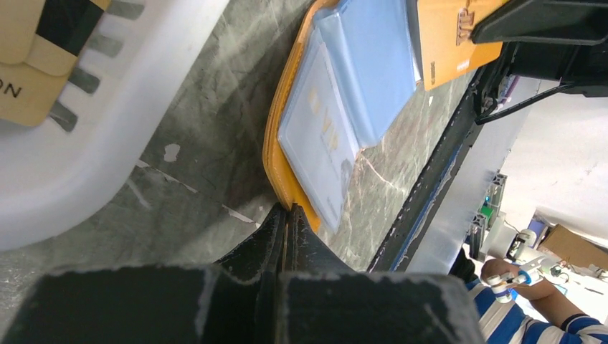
Q: If the orange-gold credit card near (448, 17) and the gold card near (16, 42) swapped places, which one would move leftward in the picture, the orange-gold credit card near (448, 17) or the gold card near (16, 42)?
A: the orange-gold credit card
Q: Dragging a cursor across the photo from the left edge to the right edge, which would it pass first, the orange-gold credit card near (448, 17) or the gold card near (16, 42)?
A: the gold card
Q: With fake shallow focus locked on the nearest part of the scene, which of the orange-gold credit card near (448, 17) or the gold card near (16, 42) would look softer?
A: the orange-gold credit card
Q: Flicking between left and right images of a stereo camera here, which would appear to jump less: the gold card near (16, 42) or the orange-gold credit card near (448, 17)?
A: the orange-gold credit card
Q: If you stood behind the camera looking the way it points, which hand would be on the side of the white basket near (64, 168): left or right?
A: left
